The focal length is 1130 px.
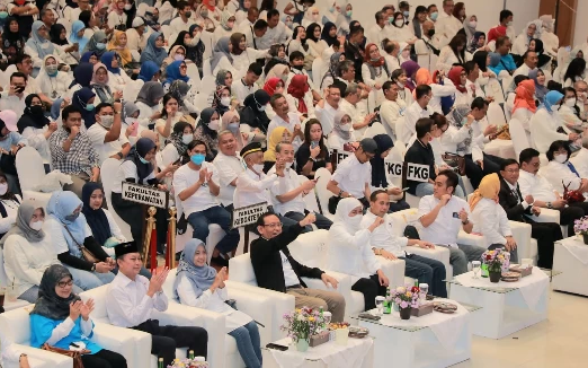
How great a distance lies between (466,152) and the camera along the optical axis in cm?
1251

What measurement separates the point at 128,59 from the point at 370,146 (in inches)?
202

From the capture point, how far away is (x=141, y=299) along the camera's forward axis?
7300 millimetres

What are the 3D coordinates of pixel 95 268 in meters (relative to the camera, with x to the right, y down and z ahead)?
(-1.42, 0.60, 8.05)

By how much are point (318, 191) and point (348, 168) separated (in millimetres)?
391

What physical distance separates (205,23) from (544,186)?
669cm

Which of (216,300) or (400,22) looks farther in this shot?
(400,22)

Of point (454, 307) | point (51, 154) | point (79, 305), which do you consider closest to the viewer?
point (79, 305)

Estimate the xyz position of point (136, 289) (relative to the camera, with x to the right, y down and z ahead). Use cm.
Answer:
(-102, 68, 731)

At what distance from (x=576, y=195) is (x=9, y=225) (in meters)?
6.03

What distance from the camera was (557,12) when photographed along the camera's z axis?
66.1 ft

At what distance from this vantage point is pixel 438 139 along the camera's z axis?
12.1 m

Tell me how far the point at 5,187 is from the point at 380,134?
385cm

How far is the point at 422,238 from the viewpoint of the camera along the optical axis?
10.0 metres

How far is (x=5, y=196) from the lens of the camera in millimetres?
8949

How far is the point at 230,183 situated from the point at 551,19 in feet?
36.2

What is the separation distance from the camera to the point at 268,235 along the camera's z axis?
8.19 m

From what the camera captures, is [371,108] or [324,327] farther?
[371,108]

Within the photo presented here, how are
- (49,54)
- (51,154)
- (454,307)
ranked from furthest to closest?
(49,54) → (51,154) → (454,307)

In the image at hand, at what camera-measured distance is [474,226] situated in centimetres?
1035

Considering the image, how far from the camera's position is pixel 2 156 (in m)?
9.96

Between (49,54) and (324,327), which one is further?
(49,54)

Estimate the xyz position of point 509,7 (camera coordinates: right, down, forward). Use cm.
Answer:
(383, -313, 2016)
